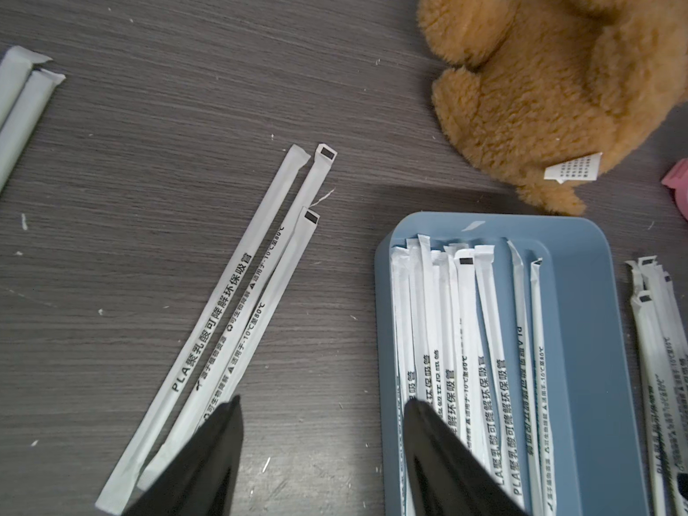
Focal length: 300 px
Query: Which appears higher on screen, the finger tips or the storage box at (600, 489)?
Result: In the photo, the finger tips appear higher than the storage box at (600, 489).
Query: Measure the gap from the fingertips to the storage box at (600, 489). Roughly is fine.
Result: About 27cm straight-line.
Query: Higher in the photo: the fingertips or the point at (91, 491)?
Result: The fingertips are higher in the photo.
